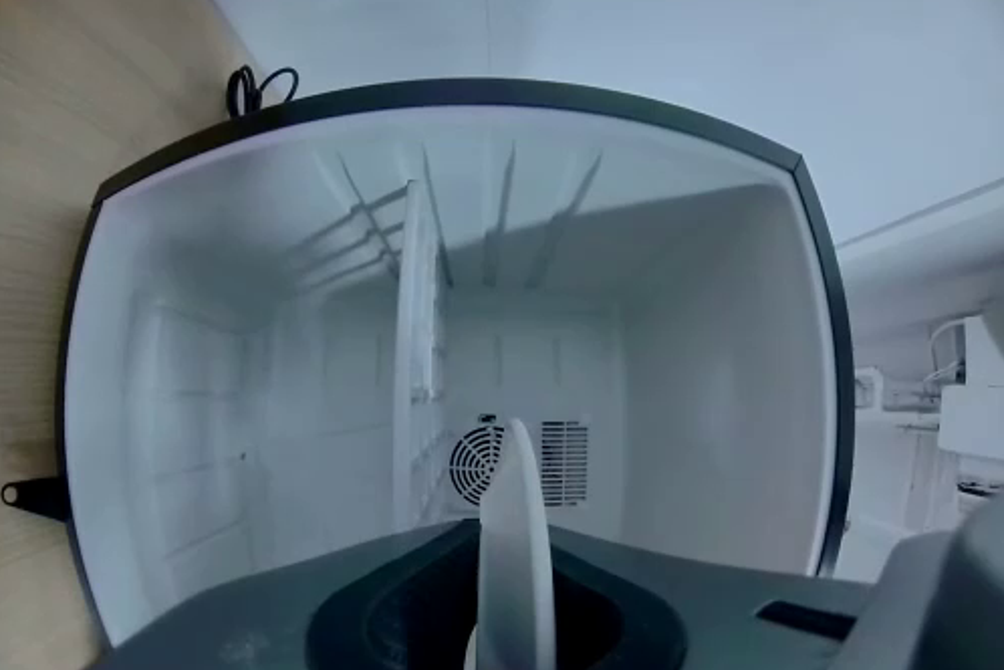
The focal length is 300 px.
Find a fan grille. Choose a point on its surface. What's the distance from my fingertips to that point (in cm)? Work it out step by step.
Where the fingertips would meet: at (497, 510), depth ≈ 11.0 cm
Fan grille: at (474, 461), depth ≈ 27.2 cm
Ahead = object depth - fingertip depth = 27.2 - 11.0 = 16.2 cm
Right of the fingertips ≈ -1.0 cm
Down from the fingertips ≈ 2.9 cm
Total distance = √(ahead² + right² + down²) = √(16.2² + (-1.0)² + 2.9²) = 16.5 cm
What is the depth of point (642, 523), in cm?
24.1
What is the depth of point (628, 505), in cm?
26.6
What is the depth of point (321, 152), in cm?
11.2
